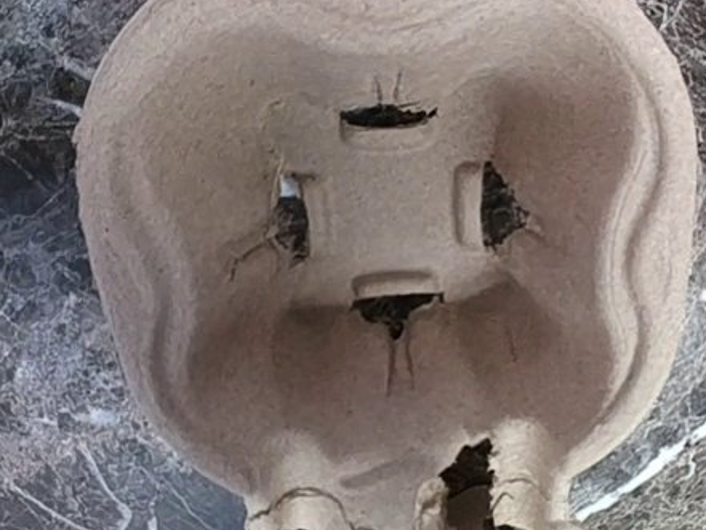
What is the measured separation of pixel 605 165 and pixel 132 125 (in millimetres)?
80

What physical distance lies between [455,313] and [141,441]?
101 mm

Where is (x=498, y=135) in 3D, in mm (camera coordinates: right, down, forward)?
(33, -29, 119)

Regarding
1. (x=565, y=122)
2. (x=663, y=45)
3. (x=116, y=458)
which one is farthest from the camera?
(x=116, y=458)

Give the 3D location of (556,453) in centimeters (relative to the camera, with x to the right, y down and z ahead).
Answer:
(4.1, 3.9, 10.2)

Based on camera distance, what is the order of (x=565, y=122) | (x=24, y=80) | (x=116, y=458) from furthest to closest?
1. (x=116, y=458)
2. (x=24, y=80)
3. (x=565, y=122)

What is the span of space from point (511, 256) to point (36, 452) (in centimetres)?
16.2

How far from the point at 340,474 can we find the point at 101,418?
0.087m

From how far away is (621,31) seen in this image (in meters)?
0.072

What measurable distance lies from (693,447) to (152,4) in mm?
187

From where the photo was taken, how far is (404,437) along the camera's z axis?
0.105 m

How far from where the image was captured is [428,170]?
0.406ft

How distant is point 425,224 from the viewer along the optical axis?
0.421 ft

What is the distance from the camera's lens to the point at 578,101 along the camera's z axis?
0.301 feet

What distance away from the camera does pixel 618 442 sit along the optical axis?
0.097 meters

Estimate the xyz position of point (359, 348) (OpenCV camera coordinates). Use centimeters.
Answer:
(0.1, 1.9, 12.6)

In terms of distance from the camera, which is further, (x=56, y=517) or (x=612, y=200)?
(x=56, y=517)

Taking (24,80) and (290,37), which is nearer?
(290,37)

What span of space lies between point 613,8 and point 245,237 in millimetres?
80

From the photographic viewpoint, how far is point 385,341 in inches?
4.97

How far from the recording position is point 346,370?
12.1 cm

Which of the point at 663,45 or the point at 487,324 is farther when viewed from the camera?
the point at 487,324

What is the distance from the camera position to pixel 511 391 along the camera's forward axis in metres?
0.114
